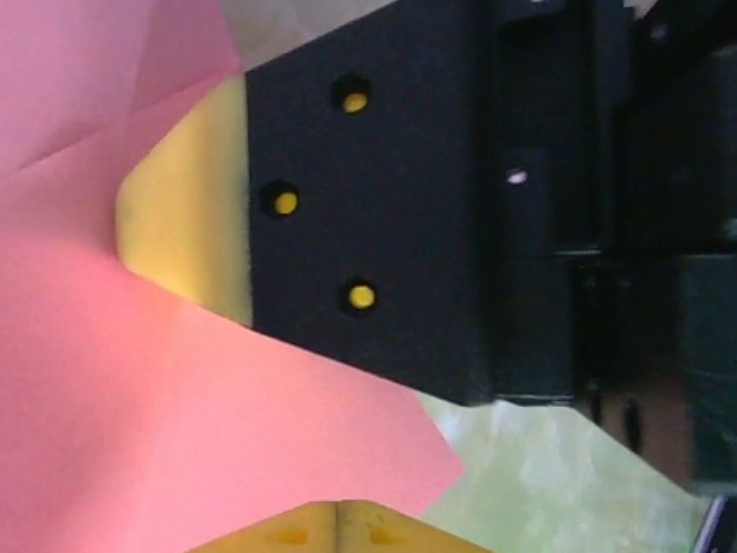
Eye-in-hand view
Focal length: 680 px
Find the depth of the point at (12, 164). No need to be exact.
11 centimeters
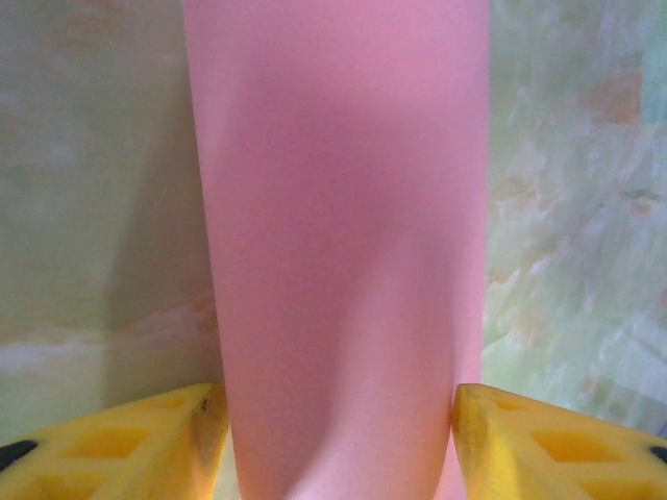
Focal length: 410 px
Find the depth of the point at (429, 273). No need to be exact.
8 centimeters
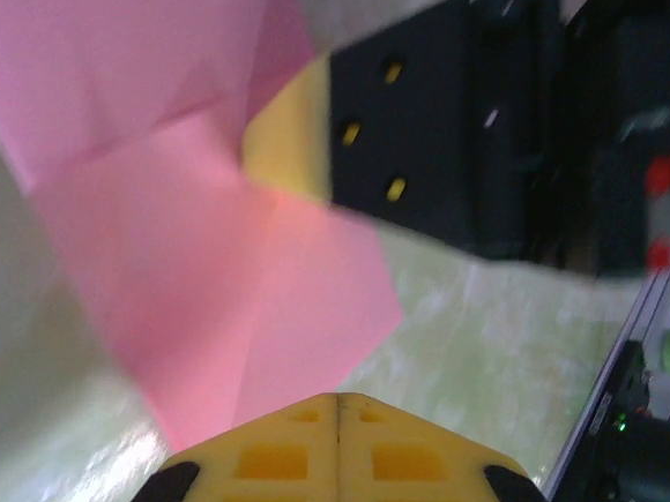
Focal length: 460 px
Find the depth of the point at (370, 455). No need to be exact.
7 centimeters
